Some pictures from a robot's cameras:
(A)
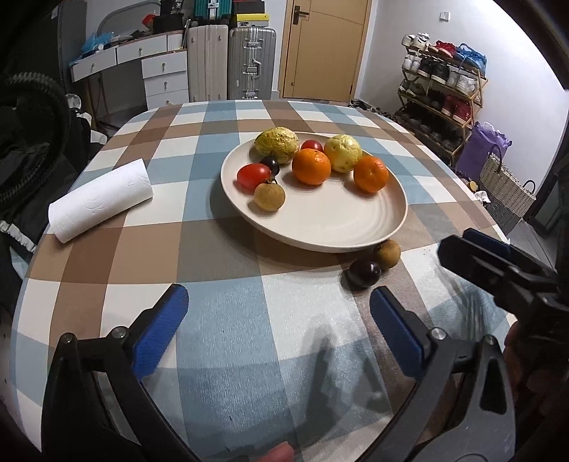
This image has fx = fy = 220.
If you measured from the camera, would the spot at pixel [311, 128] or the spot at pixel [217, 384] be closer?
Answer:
the spot at pixel [217, 384]
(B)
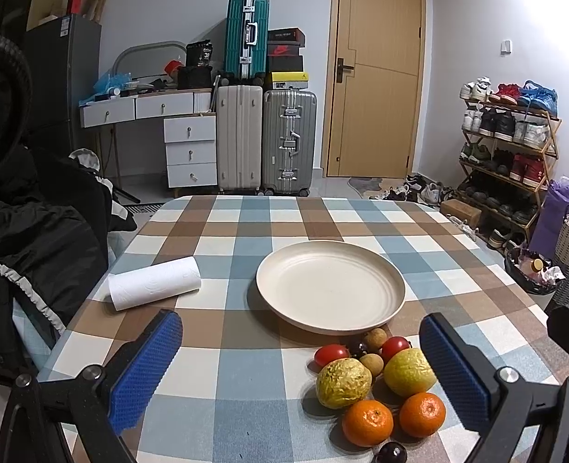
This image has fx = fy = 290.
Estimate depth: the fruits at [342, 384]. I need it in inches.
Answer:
8.6 in
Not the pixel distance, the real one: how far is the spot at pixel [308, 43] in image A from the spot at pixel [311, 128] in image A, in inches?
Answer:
101.1 in
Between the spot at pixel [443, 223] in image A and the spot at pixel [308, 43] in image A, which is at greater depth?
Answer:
the spot at pixel [308, 43] in image A
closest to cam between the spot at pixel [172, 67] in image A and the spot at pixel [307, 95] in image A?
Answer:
the spot at pixel [172, 67] in image A
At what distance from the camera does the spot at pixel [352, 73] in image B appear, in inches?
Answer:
99.6 in
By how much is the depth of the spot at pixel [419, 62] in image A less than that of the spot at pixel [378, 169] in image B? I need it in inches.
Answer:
74.6 in
